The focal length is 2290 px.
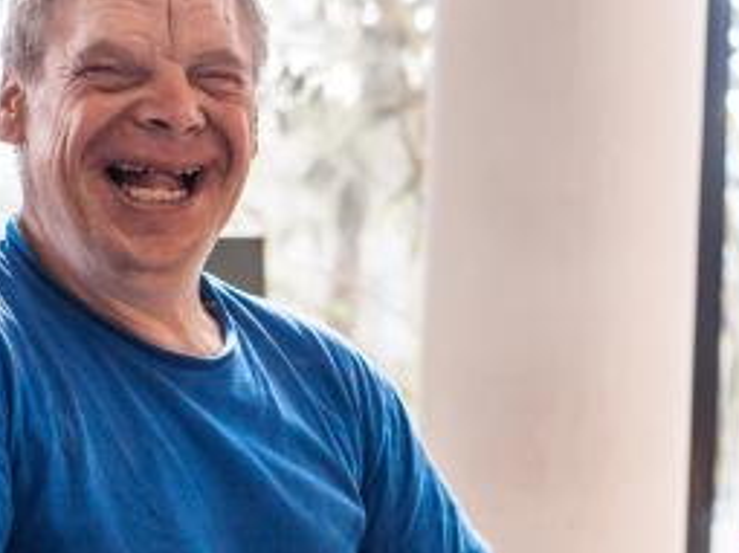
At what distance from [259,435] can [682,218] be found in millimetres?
1511

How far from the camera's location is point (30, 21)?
5.62 feet

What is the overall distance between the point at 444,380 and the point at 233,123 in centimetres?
140

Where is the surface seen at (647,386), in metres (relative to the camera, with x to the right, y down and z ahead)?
(0.37, 0.15, 3.00)

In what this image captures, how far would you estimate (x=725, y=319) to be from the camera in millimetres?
3398

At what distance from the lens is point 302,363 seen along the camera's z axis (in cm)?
170

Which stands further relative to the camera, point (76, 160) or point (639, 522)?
point (639, 522)

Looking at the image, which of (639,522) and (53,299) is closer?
(53,299)

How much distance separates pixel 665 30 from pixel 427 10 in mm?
735

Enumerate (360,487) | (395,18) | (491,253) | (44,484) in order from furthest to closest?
(395,18), (491,253), (360,487), (44,484)

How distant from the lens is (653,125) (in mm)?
2969

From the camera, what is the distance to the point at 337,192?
12.2ft

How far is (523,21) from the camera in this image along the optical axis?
2.94 m

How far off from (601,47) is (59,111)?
1.39 m

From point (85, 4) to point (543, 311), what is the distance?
1.38 meters

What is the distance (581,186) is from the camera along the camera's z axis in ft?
9.62

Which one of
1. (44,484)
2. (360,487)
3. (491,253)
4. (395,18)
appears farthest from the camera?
(395,18)

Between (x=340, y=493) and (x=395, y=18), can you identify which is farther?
(x=395, y=18)

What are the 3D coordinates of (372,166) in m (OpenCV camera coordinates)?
(0.01, -0.18, 3.69)

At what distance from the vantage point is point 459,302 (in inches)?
118

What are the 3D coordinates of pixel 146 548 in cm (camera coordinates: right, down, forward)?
(-14, 17, 147)

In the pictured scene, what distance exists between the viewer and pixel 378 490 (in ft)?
5.58

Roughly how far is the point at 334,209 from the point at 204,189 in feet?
6.80
